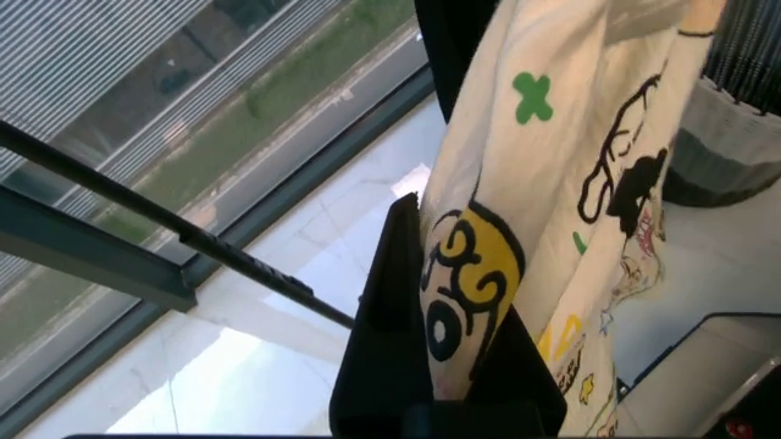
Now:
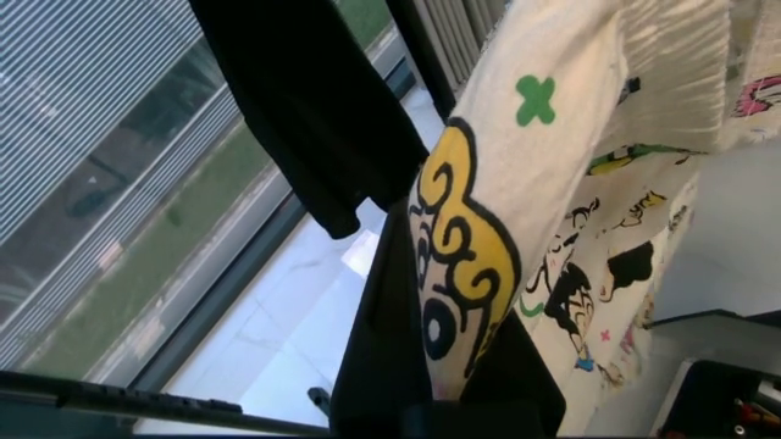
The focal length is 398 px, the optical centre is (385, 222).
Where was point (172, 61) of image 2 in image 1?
out of view
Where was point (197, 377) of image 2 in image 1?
hidden
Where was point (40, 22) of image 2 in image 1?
out of view
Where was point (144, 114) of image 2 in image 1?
out of view
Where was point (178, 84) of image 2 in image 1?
out of view
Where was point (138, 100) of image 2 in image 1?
out of view
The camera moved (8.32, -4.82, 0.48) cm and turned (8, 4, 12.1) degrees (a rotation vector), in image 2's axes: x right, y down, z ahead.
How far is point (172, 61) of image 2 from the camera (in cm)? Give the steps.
Match in image 1: out of view, so can't triangulate
Depth ≈ 113.1 cm
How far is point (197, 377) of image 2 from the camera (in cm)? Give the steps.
Match in image 1: hidden, so can't triangulate
Depth ≈ 145.6 cm
